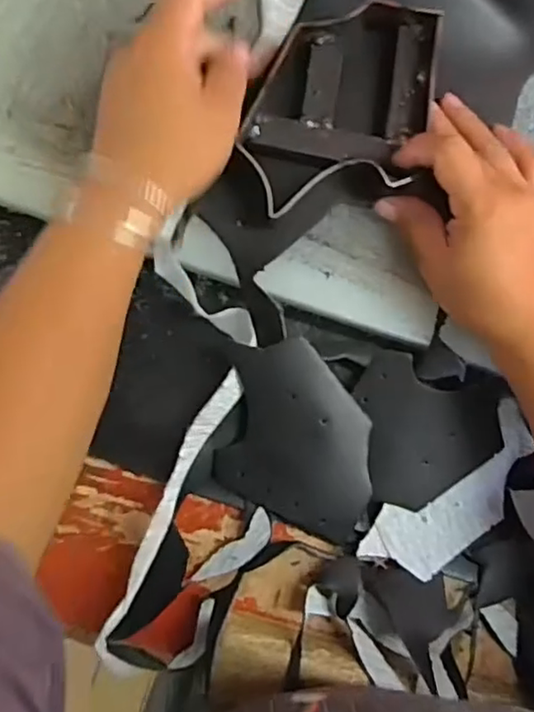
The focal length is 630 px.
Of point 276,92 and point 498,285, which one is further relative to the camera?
point 276,92

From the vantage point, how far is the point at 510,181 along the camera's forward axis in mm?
358

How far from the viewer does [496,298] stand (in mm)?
345

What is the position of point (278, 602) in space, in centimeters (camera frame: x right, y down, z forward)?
(0.8, 16.1, 40.6)

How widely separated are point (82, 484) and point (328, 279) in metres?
0.205

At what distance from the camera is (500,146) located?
37.3 cm

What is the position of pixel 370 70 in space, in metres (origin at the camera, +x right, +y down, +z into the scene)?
(0.066, -0.182, 0.398)

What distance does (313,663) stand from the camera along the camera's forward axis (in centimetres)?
36.9

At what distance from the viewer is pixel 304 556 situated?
1.338 feet

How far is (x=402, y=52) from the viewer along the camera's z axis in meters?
0.379

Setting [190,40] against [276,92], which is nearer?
[190,40]

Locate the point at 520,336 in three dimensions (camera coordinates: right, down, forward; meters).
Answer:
(0.142, -0.011, 0.344)

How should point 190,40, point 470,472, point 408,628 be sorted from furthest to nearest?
point 470,472 > point 408,628 > point 190,40

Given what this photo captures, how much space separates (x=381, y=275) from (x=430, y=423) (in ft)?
0.342

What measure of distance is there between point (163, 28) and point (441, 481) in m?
0.315

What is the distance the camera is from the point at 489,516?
0.419m

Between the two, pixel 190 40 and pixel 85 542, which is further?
pixel 85 542

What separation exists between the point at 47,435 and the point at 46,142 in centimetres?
19.4

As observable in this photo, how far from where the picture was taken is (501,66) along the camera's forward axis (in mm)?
410

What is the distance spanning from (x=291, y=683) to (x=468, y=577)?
0.134 metres

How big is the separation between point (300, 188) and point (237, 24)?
4.76 inches

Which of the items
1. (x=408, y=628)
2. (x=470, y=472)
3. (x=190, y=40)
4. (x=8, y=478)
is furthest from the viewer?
(x=470, y=472)

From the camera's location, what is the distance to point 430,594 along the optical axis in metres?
0.393
